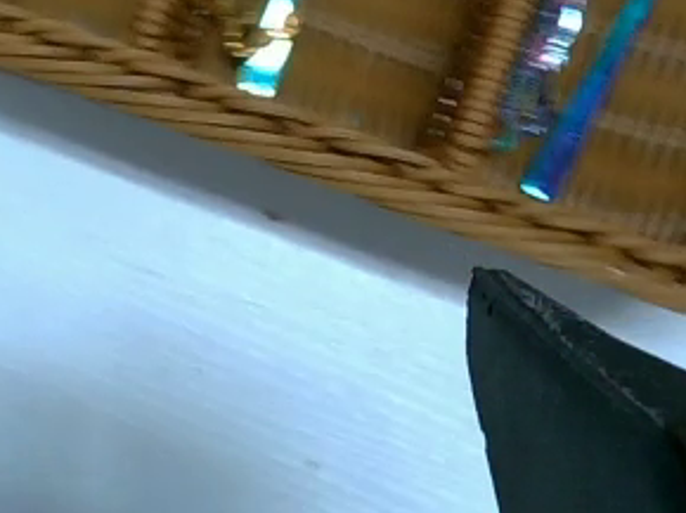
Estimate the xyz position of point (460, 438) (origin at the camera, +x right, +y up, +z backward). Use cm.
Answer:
(3.6, -5.7, -30.3)

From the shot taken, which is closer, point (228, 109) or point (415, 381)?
point (228, 109)

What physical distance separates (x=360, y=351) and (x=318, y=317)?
0.67 inches

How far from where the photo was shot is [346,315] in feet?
0.98

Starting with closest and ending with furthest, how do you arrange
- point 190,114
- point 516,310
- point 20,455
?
1. point 516,310
2. point 190,114
3. point 20,455

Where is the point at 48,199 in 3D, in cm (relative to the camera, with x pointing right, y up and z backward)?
(-9.4, 1.8, -28.7)

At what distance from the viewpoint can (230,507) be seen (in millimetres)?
295

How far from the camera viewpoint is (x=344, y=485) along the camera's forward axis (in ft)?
0.98

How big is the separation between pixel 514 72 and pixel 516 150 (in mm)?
25

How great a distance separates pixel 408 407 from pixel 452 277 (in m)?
0.04

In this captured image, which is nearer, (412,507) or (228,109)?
(228,109)

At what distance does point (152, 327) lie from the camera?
29.2 centimetres

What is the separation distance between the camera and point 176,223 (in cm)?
29.2

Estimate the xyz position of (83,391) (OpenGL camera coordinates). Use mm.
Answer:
(-82, -42, -289)

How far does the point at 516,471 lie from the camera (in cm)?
12.7

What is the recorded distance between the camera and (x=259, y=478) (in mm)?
296

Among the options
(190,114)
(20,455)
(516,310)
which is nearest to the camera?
(516,310)

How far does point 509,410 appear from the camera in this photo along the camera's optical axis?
130 mm

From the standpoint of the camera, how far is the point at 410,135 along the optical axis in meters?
0.29

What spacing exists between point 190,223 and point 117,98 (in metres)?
0.07

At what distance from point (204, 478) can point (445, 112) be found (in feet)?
0.44

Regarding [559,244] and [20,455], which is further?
[20,455]

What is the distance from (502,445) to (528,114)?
0.571 ft
